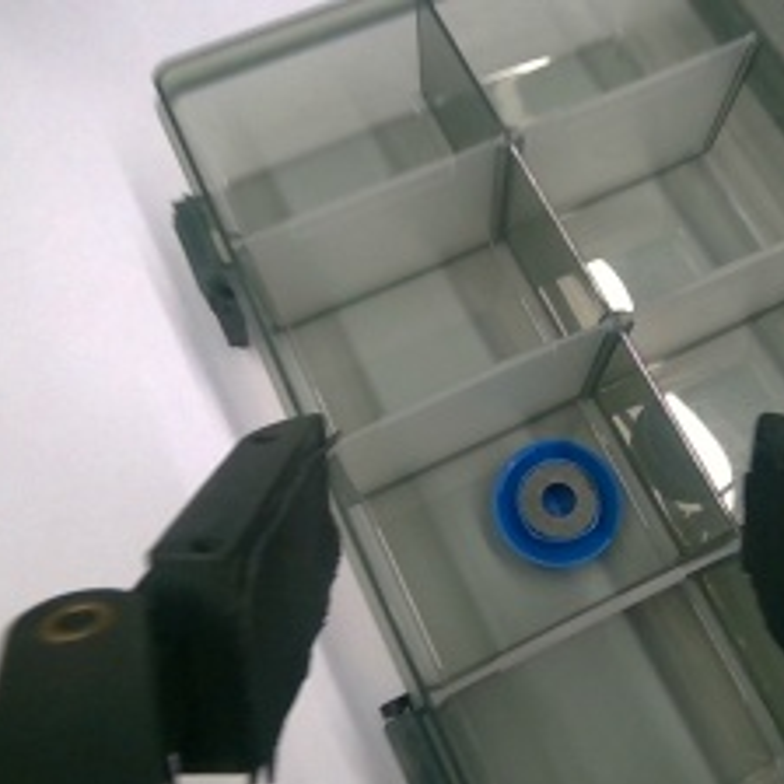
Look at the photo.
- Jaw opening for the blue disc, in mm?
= 28
